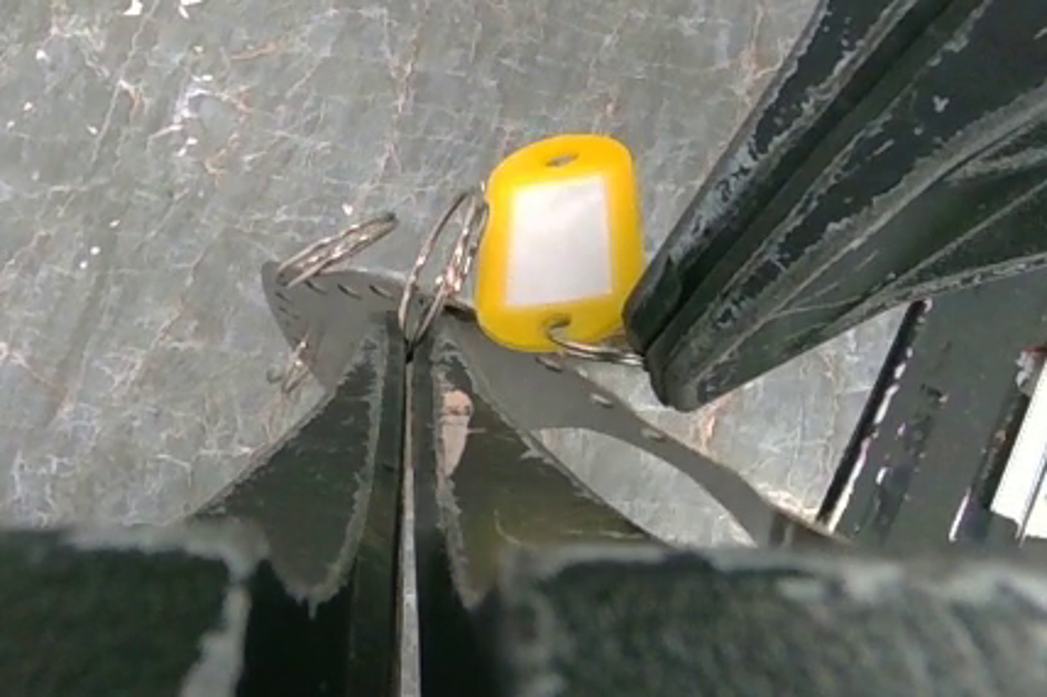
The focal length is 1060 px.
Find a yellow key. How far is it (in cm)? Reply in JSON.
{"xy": [561, 255], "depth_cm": 13.2}
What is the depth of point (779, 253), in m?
0.102
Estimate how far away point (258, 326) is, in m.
0.413
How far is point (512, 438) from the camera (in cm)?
9.6
